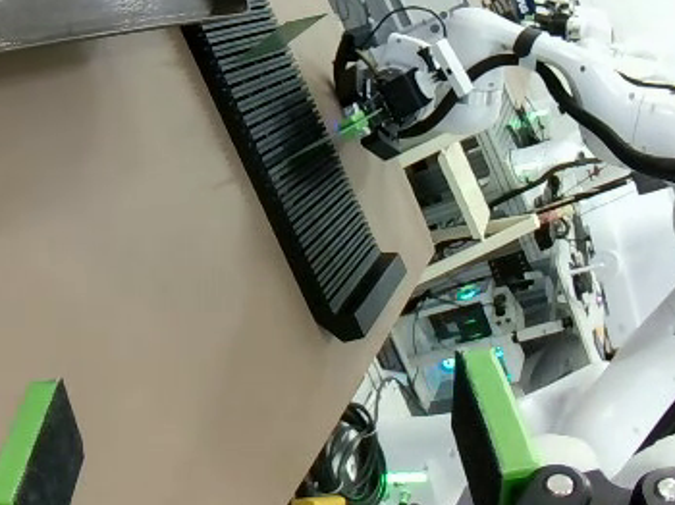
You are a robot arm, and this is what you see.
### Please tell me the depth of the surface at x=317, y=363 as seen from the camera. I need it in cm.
74.1

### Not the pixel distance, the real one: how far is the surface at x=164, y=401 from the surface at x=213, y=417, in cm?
5.9

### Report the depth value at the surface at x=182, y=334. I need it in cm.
57.0

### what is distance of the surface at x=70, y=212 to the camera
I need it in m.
0.493

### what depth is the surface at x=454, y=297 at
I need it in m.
2.972

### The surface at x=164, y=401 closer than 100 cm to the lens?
Yes

